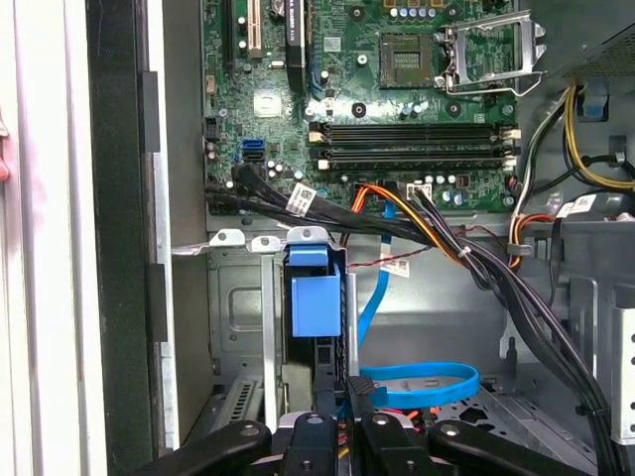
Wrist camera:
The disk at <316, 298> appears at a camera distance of 17.1 cm.
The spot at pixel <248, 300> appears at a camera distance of 32.4 cm.
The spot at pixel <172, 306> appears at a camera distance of 16.0 cm.
